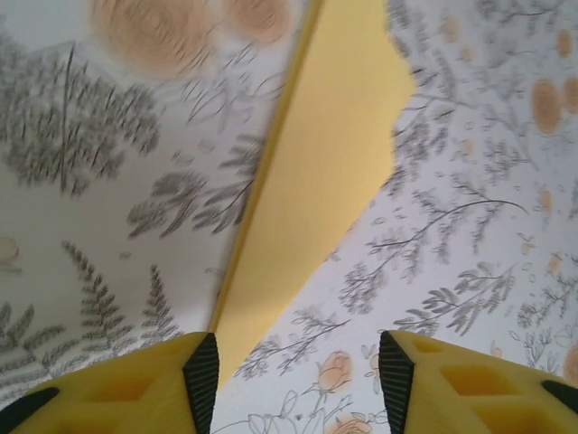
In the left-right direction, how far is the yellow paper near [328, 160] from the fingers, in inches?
It comes to 0.6 in to the right.
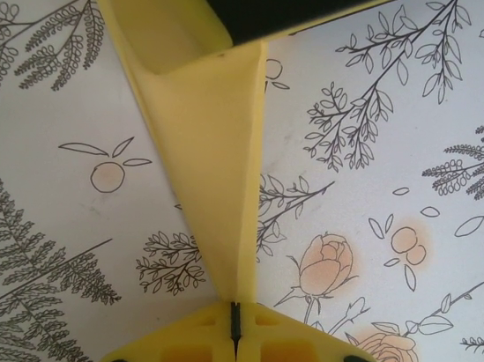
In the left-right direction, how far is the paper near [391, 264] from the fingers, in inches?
It comes to 1.9 in to the right.
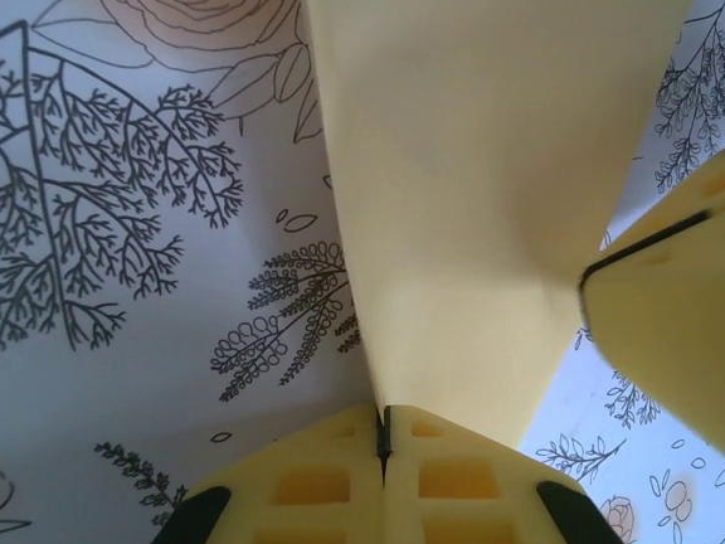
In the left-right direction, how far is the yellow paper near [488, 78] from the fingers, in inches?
It comes to 0.8 in to the right.
